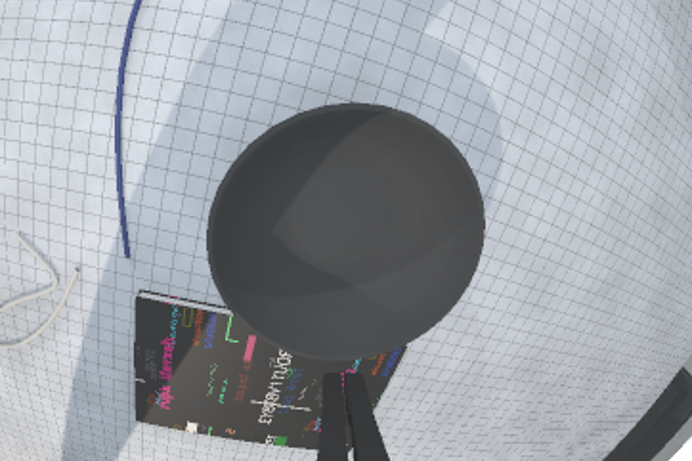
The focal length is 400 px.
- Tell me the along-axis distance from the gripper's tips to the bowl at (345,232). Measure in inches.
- About 5.9 in.
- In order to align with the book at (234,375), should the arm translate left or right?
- Pretty sure it's left.
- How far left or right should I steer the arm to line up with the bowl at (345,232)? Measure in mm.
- 16 mm right to line up with the bowl at (345,232).
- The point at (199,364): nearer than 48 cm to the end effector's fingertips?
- Yes.
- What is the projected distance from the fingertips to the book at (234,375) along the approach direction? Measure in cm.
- Around 13.9 cm to go.
